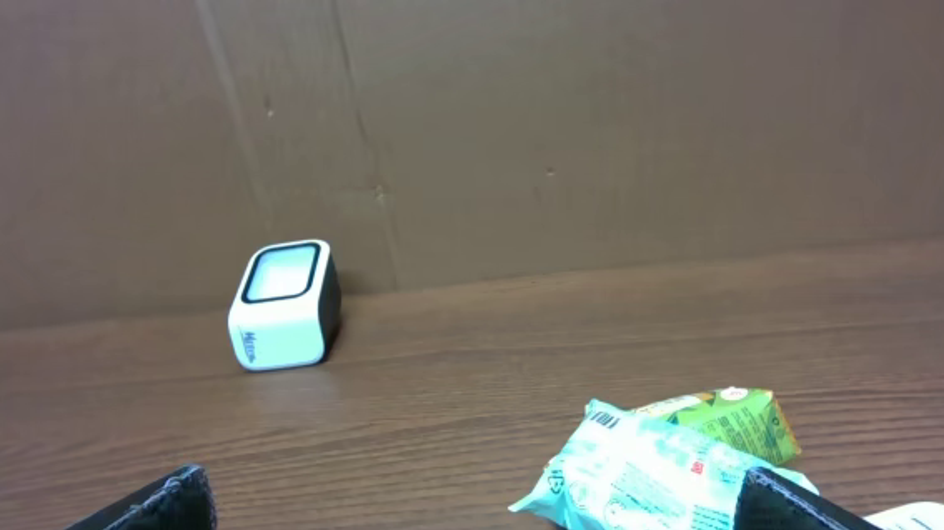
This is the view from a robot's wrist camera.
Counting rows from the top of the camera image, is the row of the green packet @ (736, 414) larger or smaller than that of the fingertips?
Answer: smaller
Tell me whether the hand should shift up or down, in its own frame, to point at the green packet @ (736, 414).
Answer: down
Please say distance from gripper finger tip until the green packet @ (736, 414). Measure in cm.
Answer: ~24.8 cm
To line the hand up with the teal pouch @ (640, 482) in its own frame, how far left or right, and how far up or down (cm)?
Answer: right 7.9 cm and down 11.4 cm
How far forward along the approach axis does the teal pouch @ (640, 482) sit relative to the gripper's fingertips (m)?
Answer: ~0.124 m
